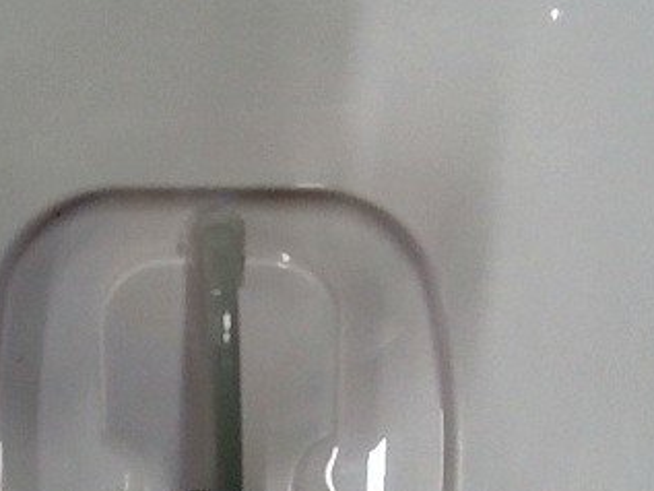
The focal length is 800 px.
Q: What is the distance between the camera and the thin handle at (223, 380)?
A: 161mm
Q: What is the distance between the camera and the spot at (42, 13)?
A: 153mm
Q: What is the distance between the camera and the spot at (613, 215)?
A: 166mm
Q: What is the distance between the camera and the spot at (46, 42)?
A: 154mm
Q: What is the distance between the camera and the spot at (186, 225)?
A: 162mm
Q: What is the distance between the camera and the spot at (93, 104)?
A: 156mm
